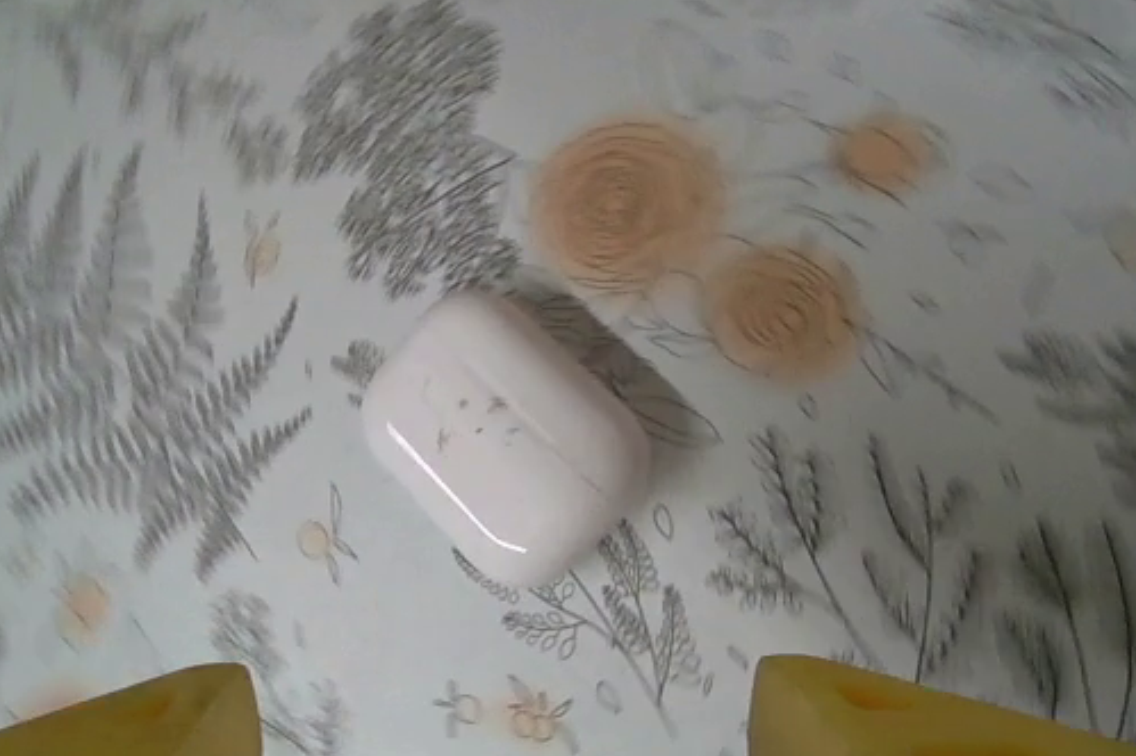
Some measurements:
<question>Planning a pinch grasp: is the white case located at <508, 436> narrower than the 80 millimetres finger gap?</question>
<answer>Yes.</answer>
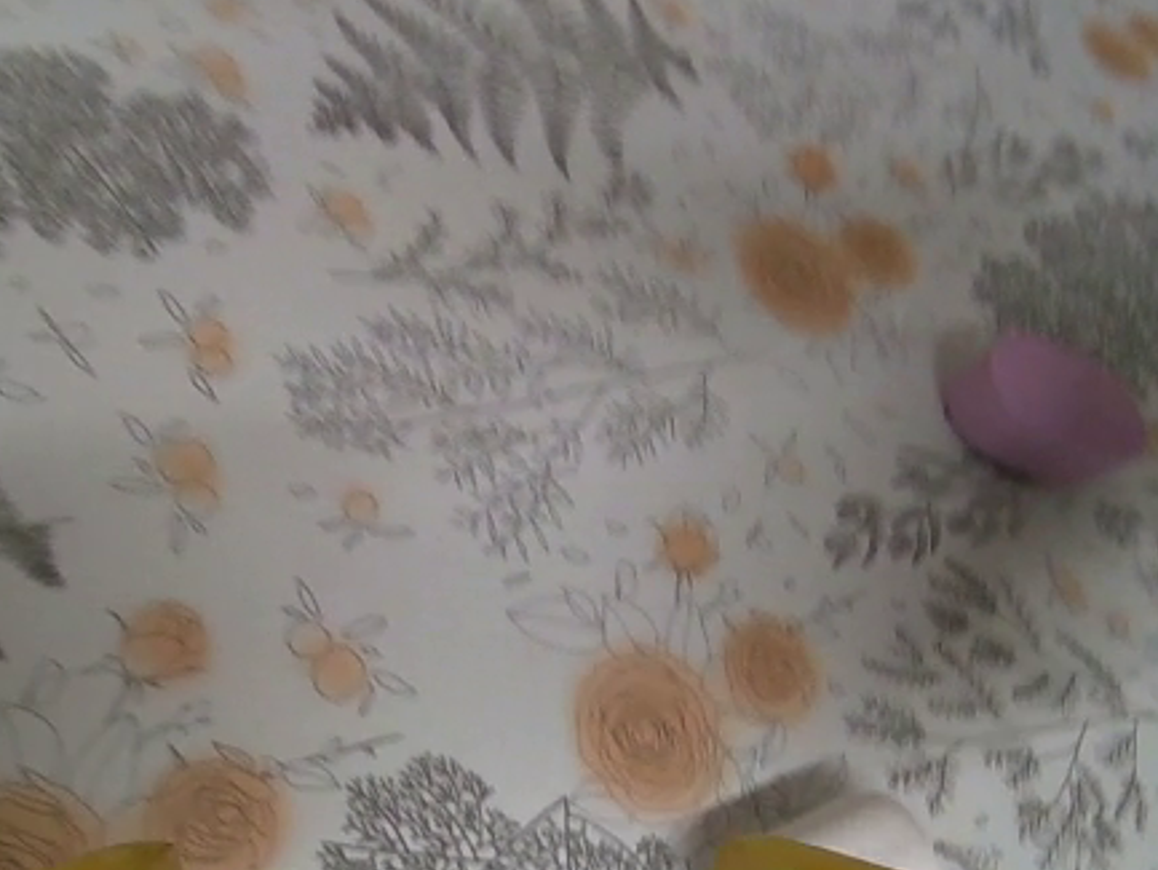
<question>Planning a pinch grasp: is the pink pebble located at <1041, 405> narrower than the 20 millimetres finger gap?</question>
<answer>No.</answer>
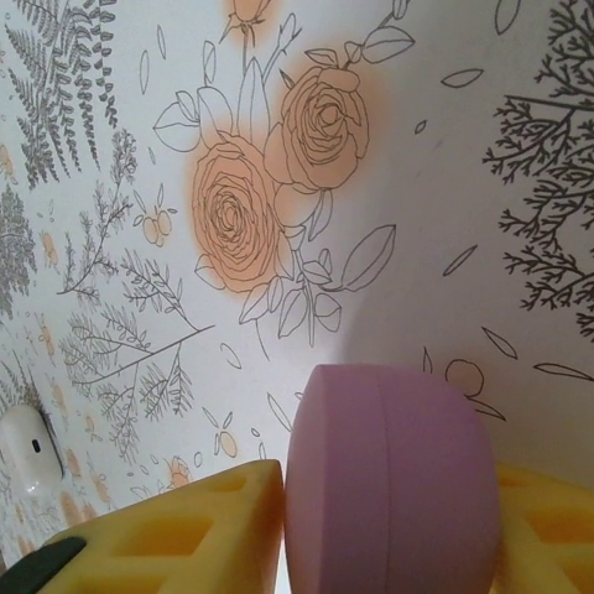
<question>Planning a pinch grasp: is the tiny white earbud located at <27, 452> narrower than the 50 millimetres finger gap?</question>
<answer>Yes.</answer>
